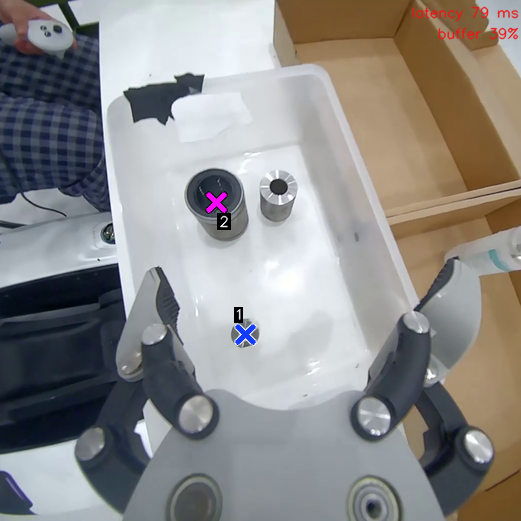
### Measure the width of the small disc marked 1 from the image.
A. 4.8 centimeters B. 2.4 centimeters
B. 2.4 centimeters

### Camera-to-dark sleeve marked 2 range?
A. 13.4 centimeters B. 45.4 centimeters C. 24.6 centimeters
C. 24.6 centimeters

